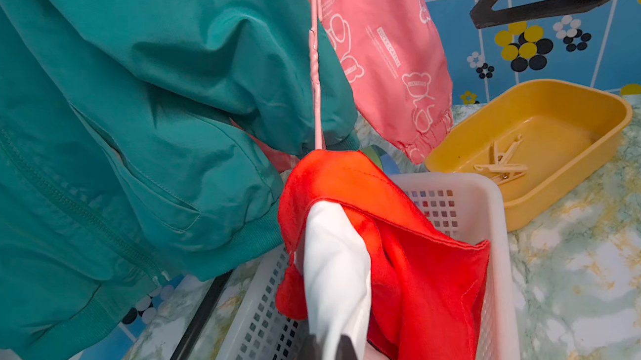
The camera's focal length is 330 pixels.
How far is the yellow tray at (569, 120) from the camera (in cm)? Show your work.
Actual span ≈ 17.7 cm
Opposite edges: (498, 97), (570, 190)
Span in the image = √((570 - 498)² + (190 - 97)²) = 118 px
Distance from the camera = focal length × actual span / span in the image = 330 × 17.7 / 118 = 49.5 cm
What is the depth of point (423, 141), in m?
0.358
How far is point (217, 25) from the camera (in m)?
0.244
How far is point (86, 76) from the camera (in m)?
0.227
